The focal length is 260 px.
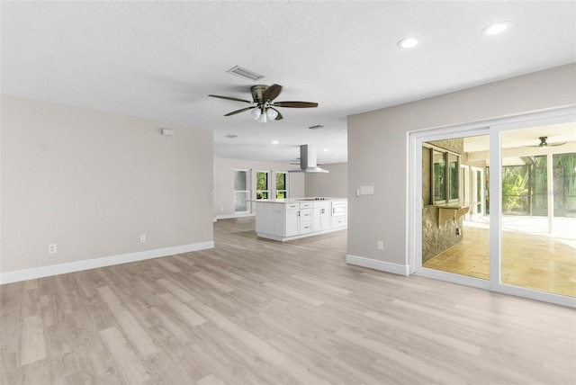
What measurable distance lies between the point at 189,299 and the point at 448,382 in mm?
2439

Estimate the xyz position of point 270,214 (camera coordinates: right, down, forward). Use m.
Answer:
(-0.43, 0.54, 6.45)

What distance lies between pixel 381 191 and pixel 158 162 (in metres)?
3.83

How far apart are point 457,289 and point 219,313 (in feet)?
9.12

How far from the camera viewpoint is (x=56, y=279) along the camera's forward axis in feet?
11.6

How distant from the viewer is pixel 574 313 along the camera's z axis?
8.29 feet

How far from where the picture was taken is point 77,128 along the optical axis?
3.92 m

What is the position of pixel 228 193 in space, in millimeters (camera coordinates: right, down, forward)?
(-2378, 54, 10500)

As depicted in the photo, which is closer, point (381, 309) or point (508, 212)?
point (381, 309)

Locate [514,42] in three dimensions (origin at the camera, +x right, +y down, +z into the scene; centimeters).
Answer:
(187, -124, 218)

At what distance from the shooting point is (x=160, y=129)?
4.73 metres

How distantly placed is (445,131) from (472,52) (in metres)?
1.36

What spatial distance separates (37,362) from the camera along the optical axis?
184cm

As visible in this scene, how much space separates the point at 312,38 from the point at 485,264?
337cm

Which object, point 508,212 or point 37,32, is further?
point 508,212

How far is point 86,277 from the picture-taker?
3604 mm

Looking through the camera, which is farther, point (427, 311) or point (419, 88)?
point (419, 88)

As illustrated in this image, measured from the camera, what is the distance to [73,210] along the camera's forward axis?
3.89m

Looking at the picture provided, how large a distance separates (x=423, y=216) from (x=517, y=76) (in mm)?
1966

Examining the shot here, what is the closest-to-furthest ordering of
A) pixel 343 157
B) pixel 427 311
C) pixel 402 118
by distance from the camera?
pixel 427 311 < pixel 402 118 < pixel 343 157

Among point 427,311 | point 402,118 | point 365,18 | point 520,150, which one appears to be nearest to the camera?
point 365,18

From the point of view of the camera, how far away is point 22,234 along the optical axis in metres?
3.50

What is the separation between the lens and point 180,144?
498 cm
